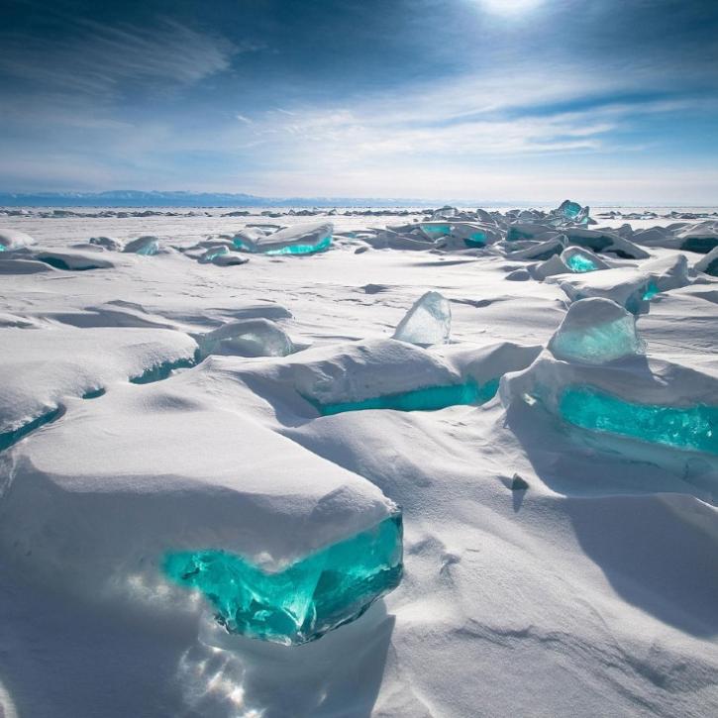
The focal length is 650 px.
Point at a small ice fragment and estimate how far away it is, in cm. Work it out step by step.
Position in the image: (247, 340)
Opposite edges: (196, 340), (290, 339)
Span in the image = sqrt((290 - 196)^2 + (340 - 339)^2) = 94 px
Physical span ≈ 51.5 cm
Distance from the camera = focal length * physical span / span in the image = 650 * 51.5 / 94 = 356.1 cm
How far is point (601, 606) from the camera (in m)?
2.014
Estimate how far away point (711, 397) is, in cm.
262.2
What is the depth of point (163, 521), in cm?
196.6
